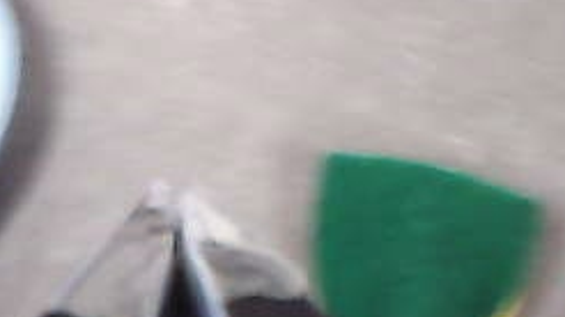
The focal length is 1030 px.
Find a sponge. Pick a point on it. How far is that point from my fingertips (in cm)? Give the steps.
Where the fingertips would meet: pixel (178, 217), depth: about 13.4 cm
Sponge: pixel (423, 249), depth: about 29.8 cm
Ahead = object depth - fingertip depth = 29.8 - 13.4 = 16.4 cm
Right of the fingertips: about 7.0 cm
Down from the fingertips: about 4.1 cm
Distance = sqrt(ahead^2 + right^2 + down^2) = sqrt(16.4^2 + 7.0^2 + 4.1^2) = 18.3 cm
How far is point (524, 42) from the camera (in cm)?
38.5
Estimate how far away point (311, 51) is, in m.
0.396
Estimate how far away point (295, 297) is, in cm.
10.4
